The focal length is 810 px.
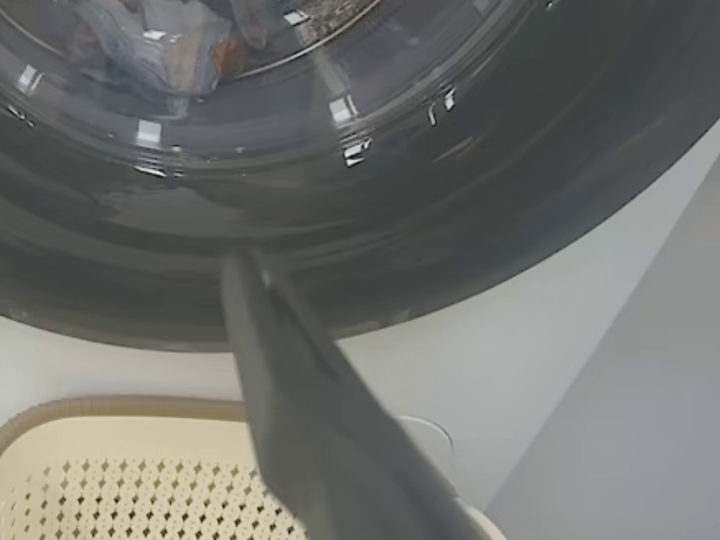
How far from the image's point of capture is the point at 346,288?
17.05 inches

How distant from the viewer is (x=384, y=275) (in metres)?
0.434

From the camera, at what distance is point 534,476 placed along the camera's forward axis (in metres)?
0.784

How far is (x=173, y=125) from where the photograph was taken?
0.419 metres

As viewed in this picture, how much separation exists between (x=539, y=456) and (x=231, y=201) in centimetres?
48.8

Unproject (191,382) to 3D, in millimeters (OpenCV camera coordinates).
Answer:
(-104, 74, 518)

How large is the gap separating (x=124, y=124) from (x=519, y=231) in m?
0.203

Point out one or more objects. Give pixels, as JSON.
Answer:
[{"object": "clothes", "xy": [162, 25]}]

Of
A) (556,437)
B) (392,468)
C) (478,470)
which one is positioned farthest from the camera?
(556,437)

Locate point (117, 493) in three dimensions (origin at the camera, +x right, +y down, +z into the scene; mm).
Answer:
(-159, 155, 540)

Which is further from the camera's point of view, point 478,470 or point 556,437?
point 556,437

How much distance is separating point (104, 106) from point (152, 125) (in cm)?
2.8

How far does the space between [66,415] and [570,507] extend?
0.458 metres

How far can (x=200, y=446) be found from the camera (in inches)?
21.16

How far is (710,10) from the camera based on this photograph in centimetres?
38.7

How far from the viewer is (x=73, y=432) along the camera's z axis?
0.494 meters

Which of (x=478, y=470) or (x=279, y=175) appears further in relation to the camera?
(x=478, y=470)

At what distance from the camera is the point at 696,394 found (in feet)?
3.123
